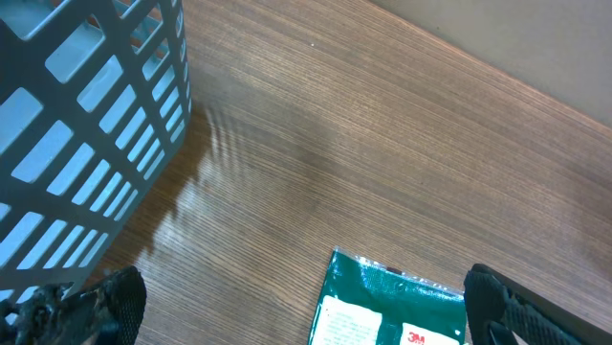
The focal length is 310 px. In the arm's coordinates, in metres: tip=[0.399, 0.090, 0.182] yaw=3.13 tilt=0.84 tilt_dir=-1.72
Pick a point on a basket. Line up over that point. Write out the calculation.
Basket: pixel (97, 101)
Spot straight below the gripper: (272, 289)
Gap right in the picture ≈ -0.094 m
Gap up in the picture ≈ 0.080 m
Picture right, in the arm's axes = (cos(yaw), sin(yaw)) = (cos(3.13), sin(3.13)) = (-1.000, 0.012)
Picture up, in the arm's axes = (-sin(yaw), cos(yaw)) = (-0.012, -1.000)
Move = gap right × picture right + gap up × picture up = -0.094 × (-1.000, 0.012) + 0.080 × (-0.012, -1.000) = (0.093, -0.081) m
Goal = tip + move = (0.399, 0.090) + (0.093, -0.081) = (0.492, 0.009) m
Length of the move = √(0.093² + (-0.081)²) = 0.123 m
Lined up to begin with (within 0.02 m)? 0.123 ≥ 0.02, so no
